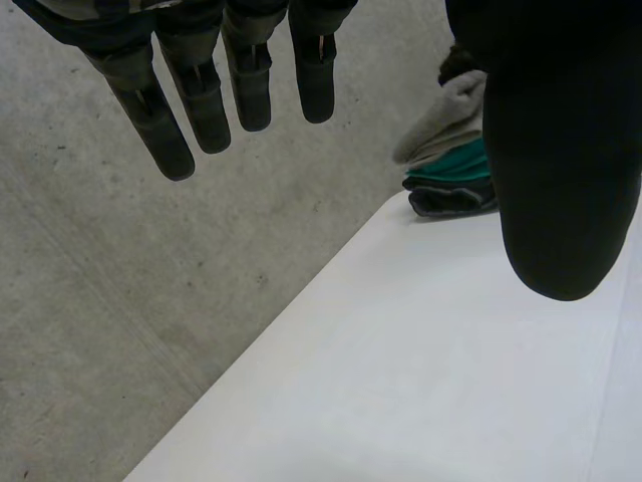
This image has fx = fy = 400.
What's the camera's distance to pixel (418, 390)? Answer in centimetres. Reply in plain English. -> I'd estimate 37 cm.
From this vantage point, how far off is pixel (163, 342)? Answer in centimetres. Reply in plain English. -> Approximately 61 cm.
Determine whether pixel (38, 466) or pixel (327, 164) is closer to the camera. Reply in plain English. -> Pixel (38, 466) is the nearer one.
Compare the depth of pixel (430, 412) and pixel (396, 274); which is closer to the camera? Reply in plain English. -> Closer: pixel (430, 412)
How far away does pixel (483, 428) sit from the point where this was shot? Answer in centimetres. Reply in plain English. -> The depth is 30 cm.
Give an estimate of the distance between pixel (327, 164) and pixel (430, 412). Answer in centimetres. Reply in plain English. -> Estimated: 64 cm.
